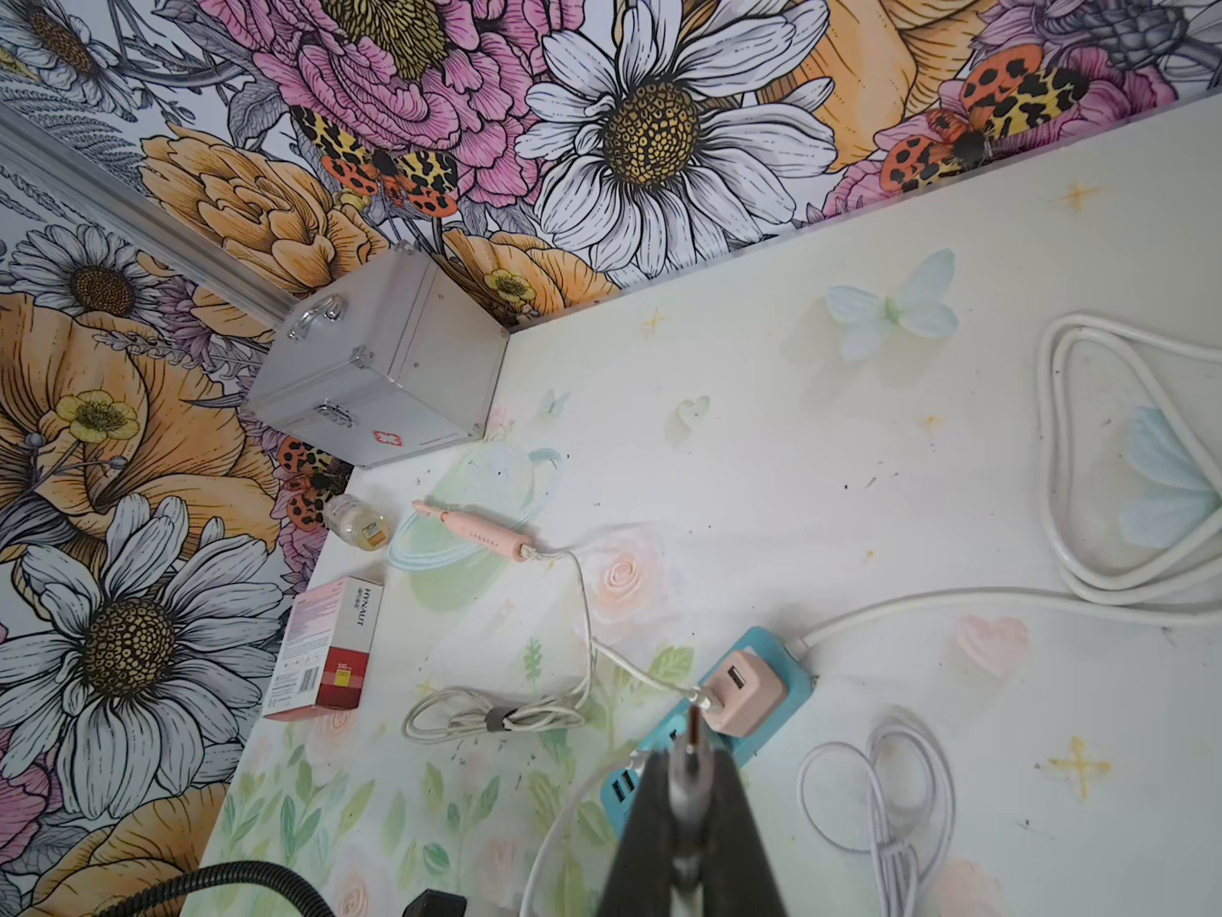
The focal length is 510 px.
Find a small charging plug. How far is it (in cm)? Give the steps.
Location: (748, 689)
Edge pixels: (714, 672), (764, 720)
Apparent span = sqrt((764 - 714)^2 + (720 - 672)^2) = 69 px
Physical span: about 3.9 cm
Depth = focal length * physical span / apparent span = 510 * 3.9 / 69 = 28.8 cm
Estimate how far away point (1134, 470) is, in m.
0.304
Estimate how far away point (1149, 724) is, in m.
0.260
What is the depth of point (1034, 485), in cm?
32.7
